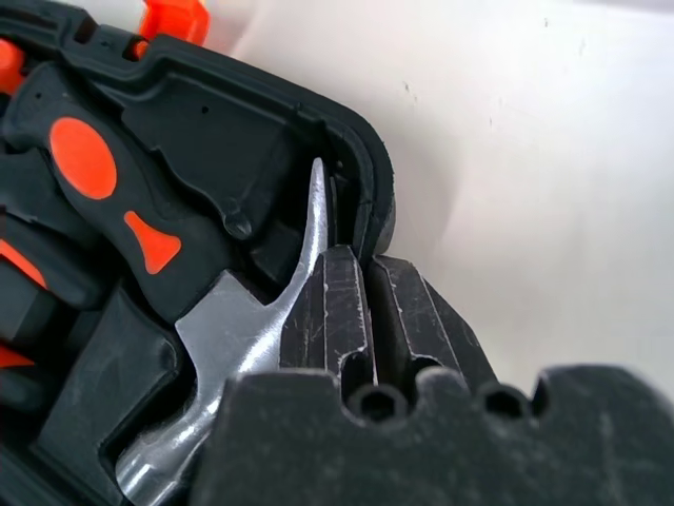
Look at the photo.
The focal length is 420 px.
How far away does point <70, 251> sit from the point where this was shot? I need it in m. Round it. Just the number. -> 0.14
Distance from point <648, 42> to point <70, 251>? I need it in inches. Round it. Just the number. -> 8
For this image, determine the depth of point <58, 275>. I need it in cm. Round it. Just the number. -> 13
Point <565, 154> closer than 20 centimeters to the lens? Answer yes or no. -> Yes.
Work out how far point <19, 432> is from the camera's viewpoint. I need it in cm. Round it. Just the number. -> 13
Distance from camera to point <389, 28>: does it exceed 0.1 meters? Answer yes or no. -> Yes.
